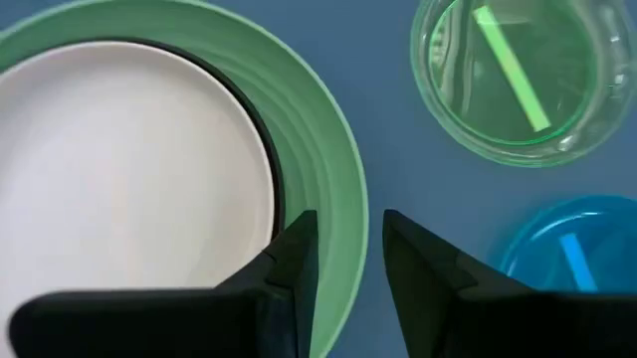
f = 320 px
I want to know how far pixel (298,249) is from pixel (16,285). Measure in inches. ~7.8 in
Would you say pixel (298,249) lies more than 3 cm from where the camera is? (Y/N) Y
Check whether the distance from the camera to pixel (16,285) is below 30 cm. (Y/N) Y
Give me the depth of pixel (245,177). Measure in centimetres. ~18.1 cm
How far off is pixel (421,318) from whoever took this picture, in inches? ~3.0 in
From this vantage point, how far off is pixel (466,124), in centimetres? ~22.1 cm
